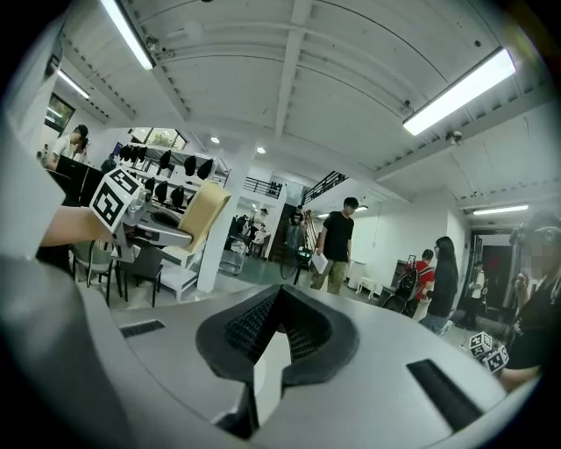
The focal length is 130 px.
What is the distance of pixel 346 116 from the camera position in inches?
56.19

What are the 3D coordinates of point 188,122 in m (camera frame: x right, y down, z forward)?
(-1.918, -2.060, 2.050)

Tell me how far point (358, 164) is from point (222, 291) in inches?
137.23

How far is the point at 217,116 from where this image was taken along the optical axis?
205.2 cm

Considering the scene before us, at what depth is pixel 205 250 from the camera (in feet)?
6.393

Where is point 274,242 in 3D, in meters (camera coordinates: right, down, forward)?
(-0.191, 0.670, 4.101)

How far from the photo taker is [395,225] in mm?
2794

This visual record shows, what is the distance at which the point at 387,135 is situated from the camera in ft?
4.625

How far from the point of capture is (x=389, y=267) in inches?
105.06

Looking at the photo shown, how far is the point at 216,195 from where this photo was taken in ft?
0.820

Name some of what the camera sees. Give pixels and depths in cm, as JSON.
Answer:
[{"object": "container", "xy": [202, 214], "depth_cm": 24.4}]

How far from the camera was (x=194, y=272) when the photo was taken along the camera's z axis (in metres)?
1.999

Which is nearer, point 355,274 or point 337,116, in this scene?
point 337,116

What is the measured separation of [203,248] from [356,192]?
4044 millimetres

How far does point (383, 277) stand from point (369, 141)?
10.317 feet

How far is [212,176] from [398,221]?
4.099 meters

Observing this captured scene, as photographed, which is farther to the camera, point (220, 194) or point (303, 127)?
point (303, 127)

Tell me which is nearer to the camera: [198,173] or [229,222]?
[198,173]
